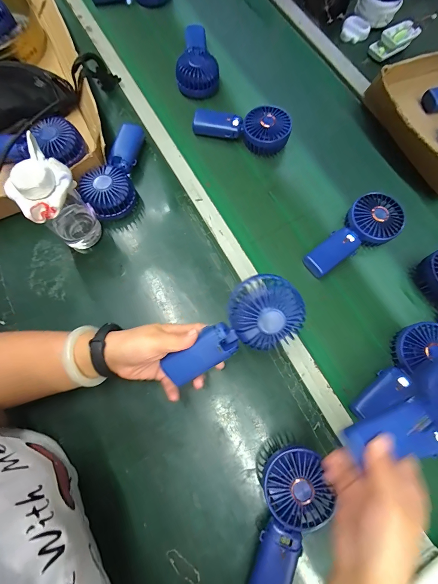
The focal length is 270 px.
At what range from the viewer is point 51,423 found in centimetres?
36.7

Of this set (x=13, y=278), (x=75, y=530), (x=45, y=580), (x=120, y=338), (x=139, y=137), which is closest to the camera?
(x=45, y=580)

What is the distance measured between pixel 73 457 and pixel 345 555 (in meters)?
0.336

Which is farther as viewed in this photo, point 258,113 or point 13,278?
point 258,113

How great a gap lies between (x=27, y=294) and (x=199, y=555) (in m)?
0.443

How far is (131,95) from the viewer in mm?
567

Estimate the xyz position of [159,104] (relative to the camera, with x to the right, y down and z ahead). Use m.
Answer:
(-0.192, -0.601, 0.861)

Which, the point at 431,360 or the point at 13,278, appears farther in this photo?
the point at 13,278

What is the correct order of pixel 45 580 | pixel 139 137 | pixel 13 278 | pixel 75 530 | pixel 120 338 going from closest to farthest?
pixel 45 580, pixel 75 530, pixel 120 338, pixel 13 278, pixel 139 137

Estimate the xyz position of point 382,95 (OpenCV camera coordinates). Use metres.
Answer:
(0.309, -0.371, 0.512)

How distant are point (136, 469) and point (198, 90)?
2.198 feet

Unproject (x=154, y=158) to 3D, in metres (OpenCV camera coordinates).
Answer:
(-0.119, -0.246, 0.495)

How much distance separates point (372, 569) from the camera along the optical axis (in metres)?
0.212

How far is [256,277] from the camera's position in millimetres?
314

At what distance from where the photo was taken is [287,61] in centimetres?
66.1

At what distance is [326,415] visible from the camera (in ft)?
1.252

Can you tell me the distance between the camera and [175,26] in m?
0.698

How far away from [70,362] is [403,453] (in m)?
0.379

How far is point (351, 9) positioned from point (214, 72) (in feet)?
1.311

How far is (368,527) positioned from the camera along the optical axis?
0.739 ft

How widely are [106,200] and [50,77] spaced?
0.900 ft

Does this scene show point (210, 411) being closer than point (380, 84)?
Yes

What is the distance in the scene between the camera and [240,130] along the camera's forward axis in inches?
20.12
